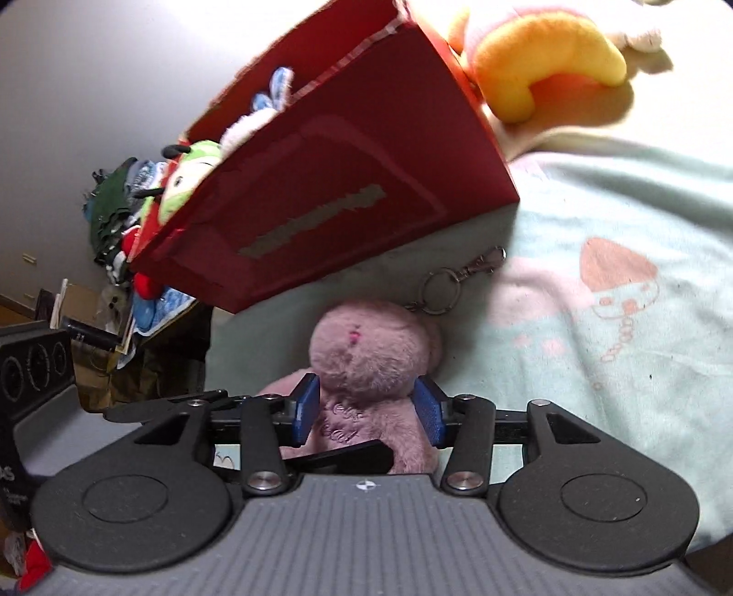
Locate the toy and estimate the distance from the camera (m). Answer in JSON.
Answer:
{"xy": [373, 366], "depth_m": 0.135}

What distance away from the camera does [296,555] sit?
0.039m

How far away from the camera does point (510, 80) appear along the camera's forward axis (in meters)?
0.172

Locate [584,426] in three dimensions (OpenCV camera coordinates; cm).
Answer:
(5.5, 3.3, 6.9)

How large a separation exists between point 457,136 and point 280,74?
21.0 cm

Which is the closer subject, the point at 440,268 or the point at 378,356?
the point at 378,356

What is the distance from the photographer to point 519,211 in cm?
18.5

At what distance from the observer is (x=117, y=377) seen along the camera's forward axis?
908 millimetres

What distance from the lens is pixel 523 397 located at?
0.497 feet

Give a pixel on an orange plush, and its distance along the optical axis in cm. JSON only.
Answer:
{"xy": [545, 68], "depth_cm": 16.1}

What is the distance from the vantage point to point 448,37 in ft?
0.766

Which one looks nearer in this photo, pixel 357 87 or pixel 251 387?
pixel 357 87

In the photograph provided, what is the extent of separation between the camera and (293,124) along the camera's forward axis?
14.2cm

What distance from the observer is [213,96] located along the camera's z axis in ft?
2.046

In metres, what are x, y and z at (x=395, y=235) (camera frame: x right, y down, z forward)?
(0.018, -0.041, 0.222)

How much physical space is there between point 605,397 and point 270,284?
9.94 inches

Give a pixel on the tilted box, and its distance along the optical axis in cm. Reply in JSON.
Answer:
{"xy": [329, 192], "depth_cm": 18.4}

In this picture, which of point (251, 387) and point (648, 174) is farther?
point (251, 387)

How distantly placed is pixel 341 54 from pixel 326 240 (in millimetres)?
188

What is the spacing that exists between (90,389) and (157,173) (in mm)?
807
